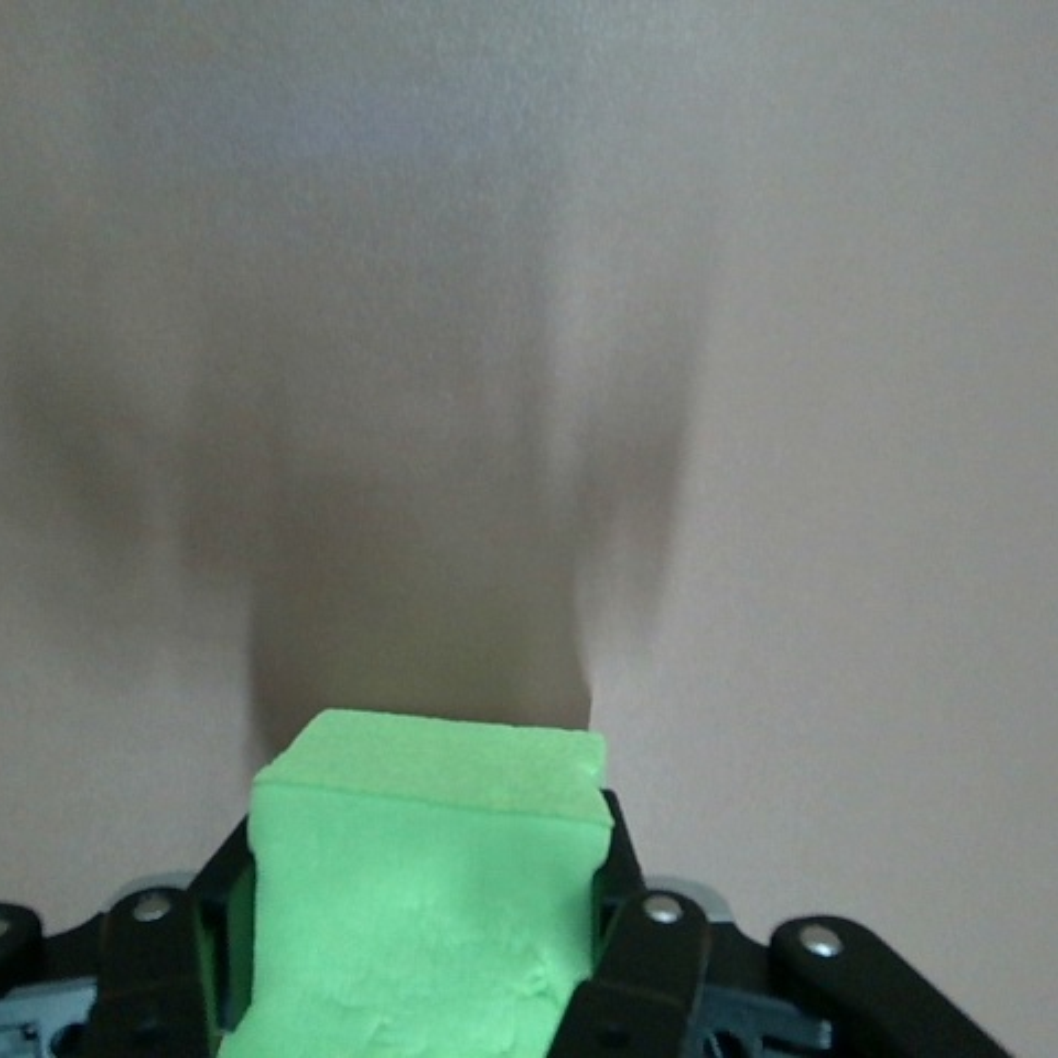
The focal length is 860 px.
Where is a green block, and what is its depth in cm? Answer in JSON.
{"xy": [428, 849], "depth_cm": 12.9}
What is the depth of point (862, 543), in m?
0.187
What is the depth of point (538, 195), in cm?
16.5
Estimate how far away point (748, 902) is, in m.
0.206
